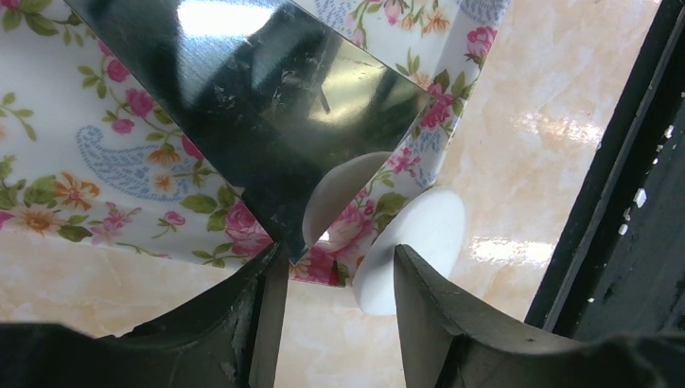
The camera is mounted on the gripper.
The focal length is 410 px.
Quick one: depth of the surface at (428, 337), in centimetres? Maybe 8.4 centimetres.
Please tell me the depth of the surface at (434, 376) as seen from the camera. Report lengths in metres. It's 0.077 metres away.
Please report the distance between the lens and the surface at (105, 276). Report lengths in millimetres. It's 162 millimetres away.
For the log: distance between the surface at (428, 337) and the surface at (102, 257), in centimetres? It's about 13.5 centimetres.
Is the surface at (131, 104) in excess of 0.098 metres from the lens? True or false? True
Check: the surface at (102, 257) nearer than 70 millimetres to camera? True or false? False
